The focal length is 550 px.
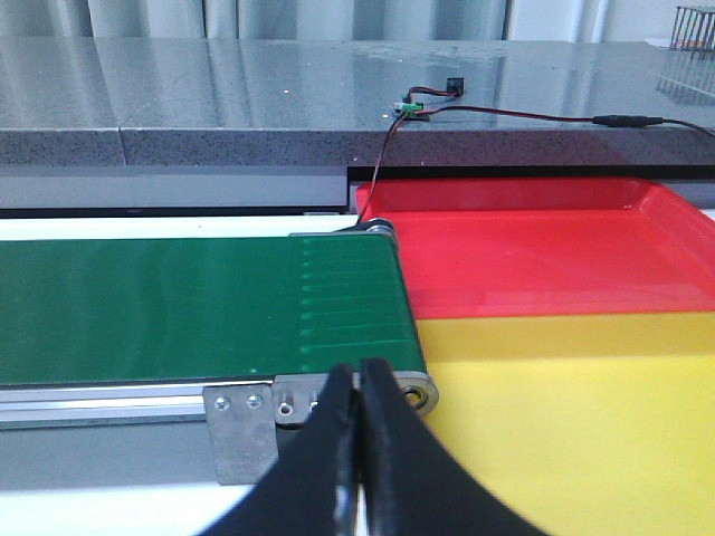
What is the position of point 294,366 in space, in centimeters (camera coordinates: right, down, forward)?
(-3.3, 5.5, 27.2)

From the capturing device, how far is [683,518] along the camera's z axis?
275mm

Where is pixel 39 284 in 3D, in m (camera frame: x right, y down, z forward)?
(-0.196, 0.017, 0.336)

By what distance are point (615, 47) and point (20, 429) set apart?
1.05 meters

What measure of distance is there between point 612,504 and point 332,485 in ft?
0.88

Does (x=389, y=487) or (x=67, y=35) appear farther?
(x=67, y=35)

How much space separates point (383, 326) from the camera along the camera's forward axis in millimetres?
301

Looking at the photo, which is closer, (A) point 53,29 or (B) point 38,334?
(B) point 38,334

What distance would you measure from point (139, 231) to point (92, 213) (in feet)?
0.26

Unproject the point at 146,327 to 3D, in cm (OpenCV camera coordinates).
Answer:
(-11.6, 3.9, 29.9)

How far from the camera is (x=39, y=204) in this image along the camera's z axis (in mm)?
579

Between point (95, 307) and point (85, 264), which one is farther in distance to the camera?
point (85, 264)

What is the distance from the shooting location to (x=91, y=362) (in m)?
0.27

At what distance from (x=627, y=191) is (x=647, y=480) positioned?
0.36 meters

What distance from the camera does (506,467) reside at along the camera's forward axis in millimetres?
300

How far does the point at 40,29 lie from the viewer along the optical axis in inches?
39.53

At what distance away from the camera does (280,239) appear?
0.39 m

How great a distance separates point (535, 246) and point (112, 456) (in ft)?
1.29

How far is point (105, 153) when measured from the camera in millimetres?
536

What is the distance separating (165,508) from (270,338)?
3.91 inches

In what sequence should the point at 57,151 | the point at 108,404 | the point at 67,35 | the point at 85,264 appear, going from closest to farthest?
the point at 108,404 → the point at 85,264 → the point at 57,151 → the point at 67,35

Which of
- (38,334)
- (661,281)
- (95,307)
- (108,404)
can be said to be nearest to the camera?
(108,404)

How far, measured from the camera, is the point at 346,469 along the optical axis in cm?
7.6
